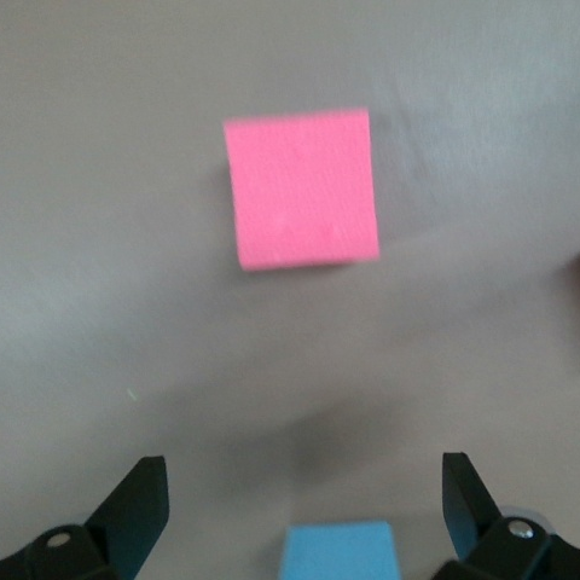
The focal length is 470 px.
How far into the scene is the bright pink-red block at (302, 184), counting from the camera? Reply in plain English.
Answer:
The distance between the camera and the bright pink-red block at (302, 184) comes out to 0.193 meters.
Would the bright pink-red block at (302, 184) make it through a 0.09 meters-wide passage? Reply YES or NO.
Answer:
YES.
